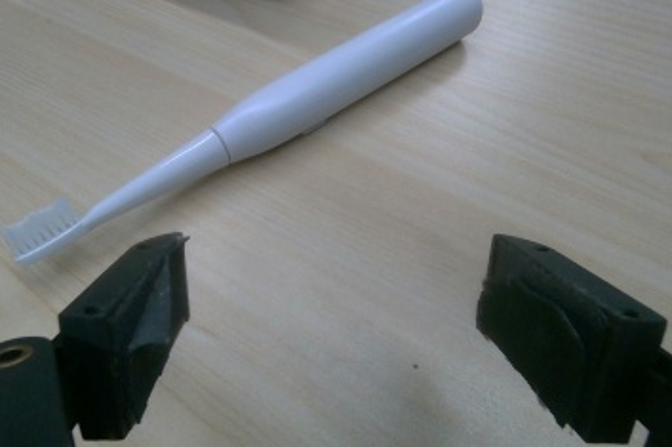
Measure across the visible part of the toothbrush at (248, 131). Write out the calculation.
Real size: about 2.0 cm
Opposite edges: (236, 108), (261, 153)
Size in the image = sqrt((261 - 236)^2 + (153 - 108)^2) = 51 px
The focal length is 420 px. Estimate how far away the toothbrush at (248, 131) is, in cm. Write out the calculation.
Distance = focal length * real size / size in the image = 420 * 2.0 / 51 = 16.5 cm
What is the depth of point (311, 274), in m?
0.14
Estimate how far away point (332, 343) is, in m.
0.13
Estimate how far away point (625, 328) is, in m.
0.06
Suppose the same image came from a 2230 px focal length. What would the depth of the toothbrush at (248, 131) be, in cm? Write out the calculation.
Distance = focal length * real size / size in the image = 2230 * 2.0 / 51 = 87.5 cm
